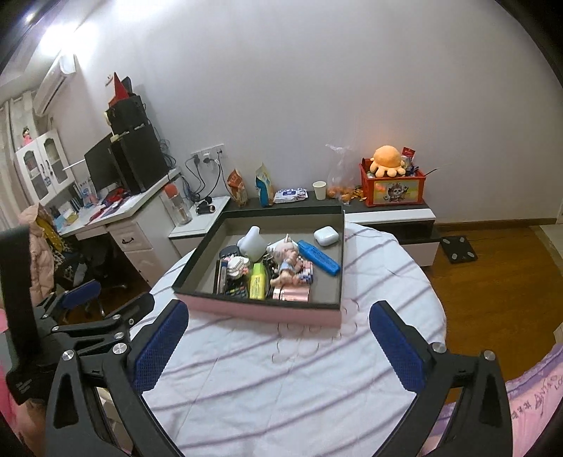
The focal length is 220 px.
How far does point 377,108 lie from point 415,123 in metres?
0.238

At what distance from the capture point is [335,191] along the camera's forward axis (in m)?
1.147

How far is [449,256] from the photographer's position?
1.086 meters

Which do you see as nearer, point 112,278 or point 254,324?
point 254,324

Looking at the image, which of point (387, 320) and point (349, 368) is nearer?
point (387, 320)

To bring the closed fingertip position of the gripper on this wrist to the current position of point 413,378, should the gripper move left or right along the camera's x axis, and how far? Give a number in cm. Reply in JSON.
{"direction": "right", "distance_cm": 5.3}

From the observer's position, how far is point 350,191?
1.121 m

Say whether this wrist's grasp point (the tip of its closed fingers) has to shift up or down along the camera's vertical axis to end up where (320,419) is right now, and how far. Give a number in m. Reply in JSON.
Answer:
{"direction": "down", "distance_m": 0.174}

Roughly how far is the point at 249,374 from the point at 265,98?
46.88 inches

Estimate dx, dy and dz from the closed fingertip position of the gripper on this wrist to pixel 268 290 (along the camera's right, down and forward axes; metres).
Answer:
(-0.016, 0.046, 0.228)

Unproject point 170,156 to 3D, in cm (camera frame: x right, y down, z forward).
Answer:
(-72.9, -58.0, 127.4)

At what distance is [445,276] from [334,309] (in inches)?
47.25

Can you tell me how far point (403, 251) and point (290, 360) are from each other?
27.7 cm

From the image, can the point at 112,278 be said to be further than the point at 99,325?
Yes

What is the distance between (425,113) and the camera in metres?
0.836

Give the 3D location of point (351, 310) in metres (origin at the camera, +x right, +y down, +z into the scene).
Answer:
(0.111, 0.104, 0.301)

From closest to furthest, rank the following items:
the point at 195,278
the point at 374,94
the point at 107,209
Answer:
the point at 195,278 → the point at 374,94 → the point at 107,209

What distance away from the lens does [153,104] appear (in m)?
1.029

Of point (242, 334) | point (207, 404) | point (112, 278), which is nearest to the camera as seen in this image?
point (207, 404)

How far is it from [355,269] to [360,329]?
117 millimetres

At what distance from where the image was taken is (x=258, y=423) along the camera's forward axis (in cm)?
19.7

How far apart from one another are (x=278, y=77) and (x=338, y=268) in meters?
1.051

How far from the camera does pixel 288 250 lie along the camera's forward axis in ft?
1.124

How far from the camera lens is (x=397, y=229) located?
3.142 feet

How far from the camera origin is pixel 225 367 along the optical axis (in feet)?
0.888

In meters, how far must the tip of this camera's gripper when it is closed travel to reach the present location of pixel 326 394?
0.183

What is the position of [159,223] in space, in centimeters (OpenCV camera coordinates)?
(-68.6, -10.5, 112.7)
